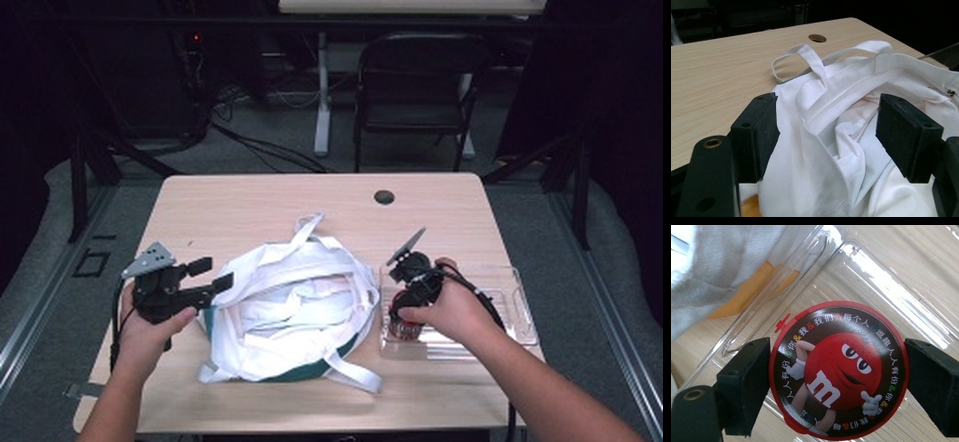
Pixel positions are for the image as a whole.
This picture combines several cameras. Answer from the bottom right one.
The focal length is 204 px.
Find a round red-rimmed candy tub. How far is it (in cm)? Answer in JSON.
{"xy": [838, 368], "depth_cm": 7.5}
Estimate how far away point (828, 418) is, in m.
0.077
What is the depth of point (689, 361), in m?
0.167
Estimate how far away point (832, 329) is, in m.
0.076
